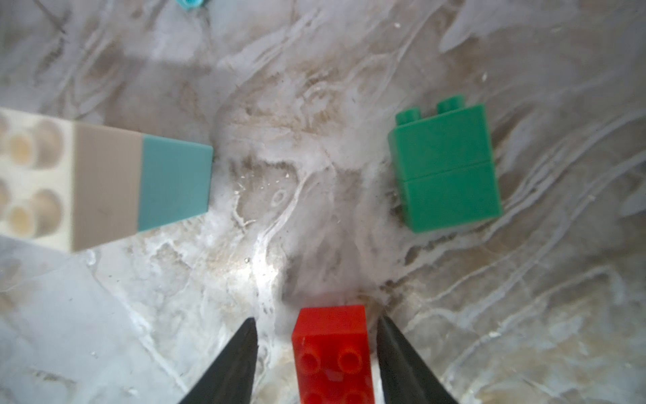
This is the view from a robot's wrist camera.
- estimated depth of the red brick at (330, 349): 9.3 cm
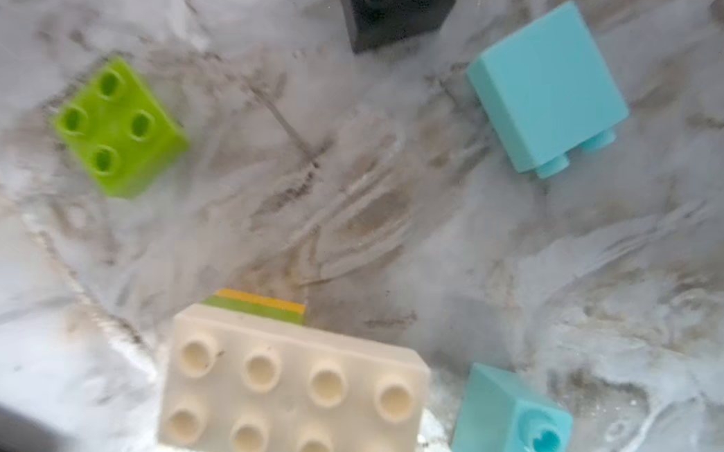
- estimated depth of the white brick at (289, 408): 11.0 cm
